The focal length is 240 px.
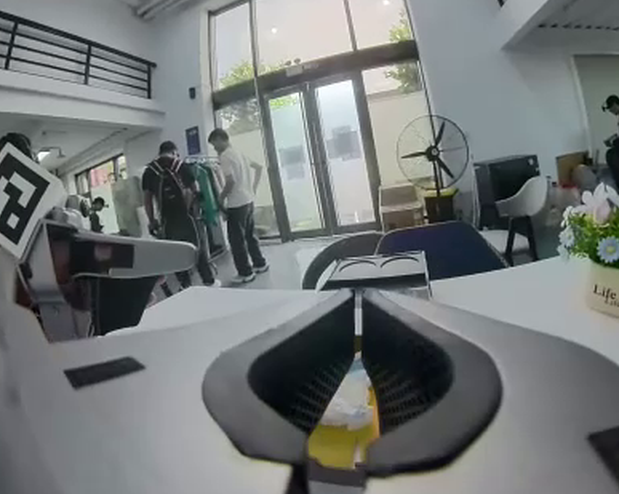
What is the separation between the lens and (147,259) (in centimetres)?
22.2

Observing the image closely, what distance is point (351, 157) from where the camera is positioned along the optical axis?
3.280m

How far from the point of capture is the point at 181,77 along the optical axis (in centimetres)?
335.9

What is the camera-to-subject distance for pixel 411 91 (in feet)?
8.703

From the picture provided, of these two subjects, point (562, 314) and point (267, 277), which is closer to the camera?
point (562, 314)

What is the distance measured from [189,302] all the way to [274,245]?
3.410 meters

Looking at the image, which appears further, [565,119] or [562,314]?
[565,119]

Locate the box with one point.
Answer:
[347, 446]

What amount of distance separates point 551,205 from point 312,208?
10.666 ft

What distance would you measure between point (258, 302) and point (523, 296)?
0.601m

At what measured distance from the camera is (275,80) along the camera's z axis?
320.0cm

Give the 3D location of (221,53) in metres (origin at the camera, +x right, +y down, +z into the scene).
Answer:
(-1.744, -3.223, 3.348)

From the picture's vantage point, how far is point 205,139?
3554 millimetres

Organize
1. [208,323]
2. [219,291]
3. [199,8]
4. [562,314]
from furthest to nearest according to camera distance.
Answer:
[199,8]
[219,291]
[208,323]
[562,314]

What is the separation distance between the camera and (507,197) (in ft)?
6.415

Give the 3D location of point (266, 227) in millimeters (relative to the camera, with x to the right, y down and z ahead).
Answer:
(-721, -304, 4113)

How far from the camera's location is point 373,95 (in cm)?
284.4

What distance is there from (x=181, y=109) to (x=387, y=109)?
3.411m
